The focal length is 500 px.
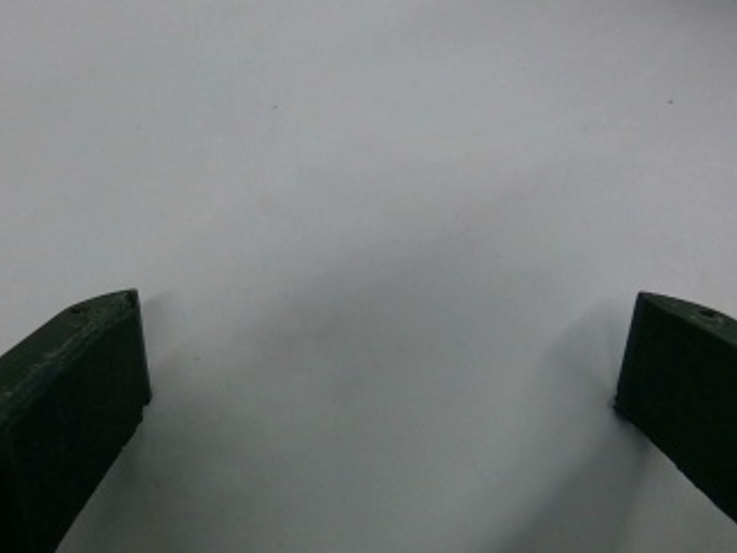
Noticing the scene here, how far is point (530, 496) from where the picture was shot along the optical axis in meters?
0.094

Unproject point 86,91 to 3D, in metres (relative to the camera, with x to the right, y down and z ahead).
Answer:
(-0.079, -0.052, 0.134)

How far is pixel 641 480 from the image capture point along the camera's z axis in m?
0.093

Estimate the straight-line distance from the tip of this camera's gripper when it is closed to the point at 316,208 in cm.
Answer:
2.9

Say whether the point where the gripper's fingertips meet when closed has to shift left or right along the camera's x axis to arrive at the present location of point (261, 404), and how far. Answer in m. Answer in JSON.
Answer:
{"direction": "left", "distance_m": 0.024}

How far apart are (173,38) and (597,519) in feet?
0.528

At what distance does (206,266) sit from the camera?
0.112 metres

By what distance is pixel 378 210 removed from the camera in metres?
0.121

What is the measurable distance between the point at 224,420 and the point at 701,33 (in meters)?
0.172

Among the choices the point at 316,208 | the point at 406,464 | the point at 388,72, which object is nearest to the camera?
the point at 406,464

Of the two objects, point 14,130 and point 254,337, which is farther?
point 14,130

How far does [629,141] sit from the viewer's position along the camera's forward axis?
0.134 m

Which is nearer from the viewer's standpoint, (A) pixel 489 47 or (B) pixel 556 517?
(B) pixel 556 517

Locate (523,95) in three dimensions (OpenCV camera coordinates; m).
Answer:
(0.042, -0.049, 0.139)

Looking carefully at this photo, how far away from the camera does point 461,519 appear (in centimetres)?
9.2

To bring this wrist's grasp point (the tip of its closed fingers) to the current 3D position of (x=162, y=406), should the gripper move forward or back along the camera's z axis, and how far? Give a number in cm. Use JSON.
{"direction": "back", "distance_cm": 2.2}

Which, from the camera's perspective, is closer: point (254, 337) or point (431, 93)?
point (254, 337)

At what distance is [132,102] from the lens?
0.133 metres

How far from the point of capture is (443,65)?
0.469 ft

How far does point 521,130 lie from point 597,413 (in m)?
0.073

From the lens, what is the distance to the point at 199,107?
0.133 m

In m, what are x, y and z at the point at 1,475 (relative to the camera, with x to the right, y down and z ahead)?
(-0.039, 0.021, 0.050)

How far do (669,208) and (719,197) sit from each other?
0.014 m

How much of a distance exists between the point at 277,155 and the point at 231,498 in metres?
0.081

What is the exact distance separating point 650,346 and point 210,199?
97 mm

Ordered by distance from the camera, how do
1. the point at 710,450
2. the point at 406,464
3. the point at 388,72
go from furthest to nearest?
the point at 388,72
the point at 406,464
the point at 710,450

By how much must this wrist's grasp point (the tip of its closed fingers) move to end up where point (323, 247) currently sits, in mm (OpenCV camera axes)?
(-13, -14, 2)
